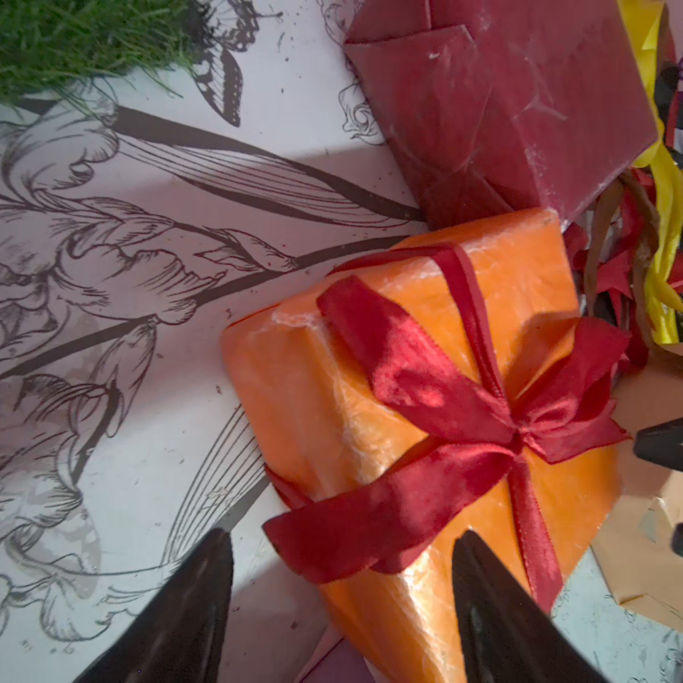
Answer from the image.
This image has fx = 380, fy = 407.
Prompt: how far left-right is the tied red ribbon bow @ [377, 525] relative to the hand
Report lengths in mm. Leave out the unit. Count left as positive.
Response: -8

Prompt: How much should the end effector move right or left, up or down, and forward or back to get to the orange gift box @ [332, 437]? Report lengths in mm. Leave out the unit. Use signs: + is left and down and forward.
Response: [+4, -16, +21]

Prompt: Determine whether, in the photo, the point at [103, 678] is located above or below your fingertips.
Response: Below

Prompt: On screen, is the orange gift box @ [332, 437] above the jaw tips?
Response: Yes

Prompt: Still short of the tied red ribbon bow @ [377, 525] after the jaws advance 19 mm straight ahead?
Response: No

